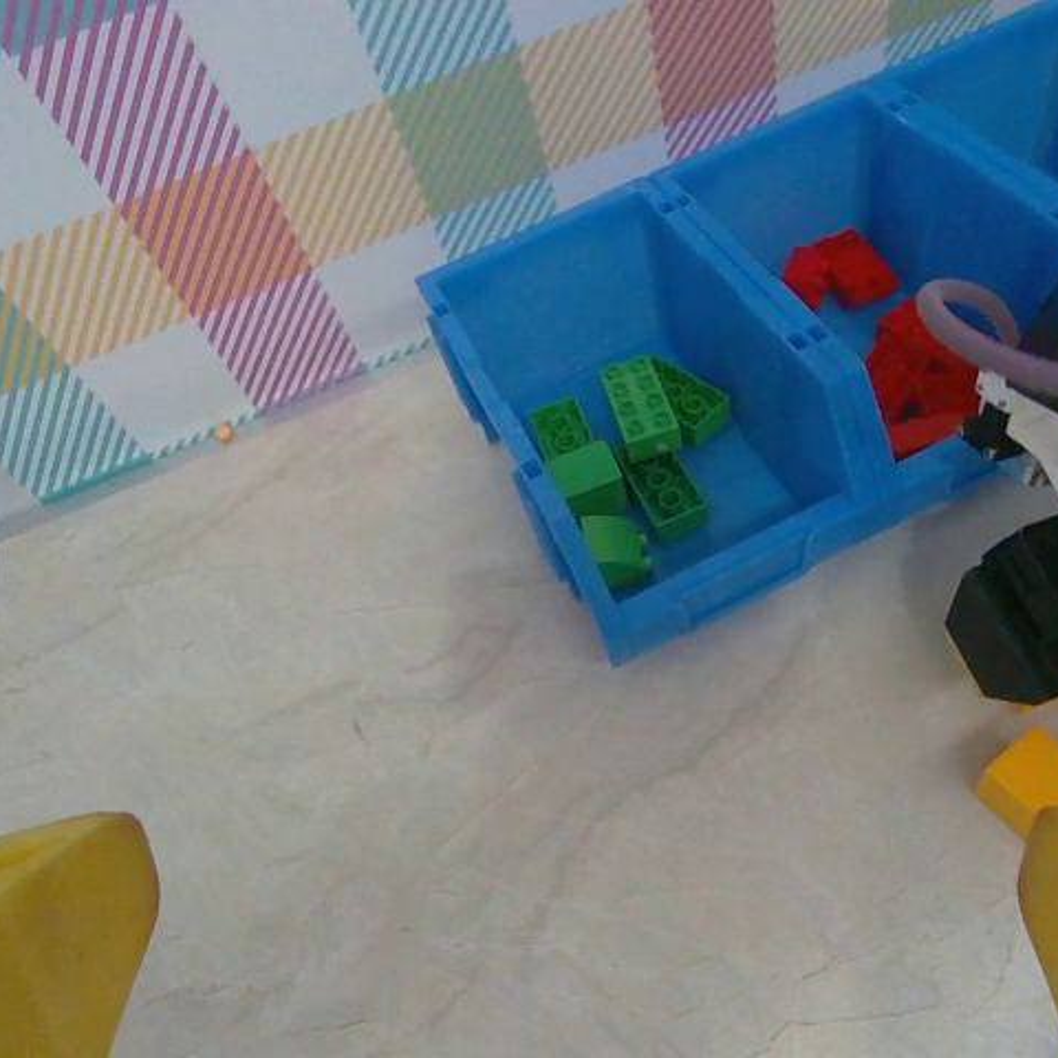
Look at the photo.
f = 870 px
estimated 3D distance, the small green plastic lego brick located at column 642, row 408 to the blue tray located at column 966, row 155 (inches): 8.8
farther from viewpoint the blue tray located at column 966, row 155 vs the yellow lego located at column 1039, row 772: blue tray
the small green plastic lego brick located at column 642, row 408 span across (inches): 1.2
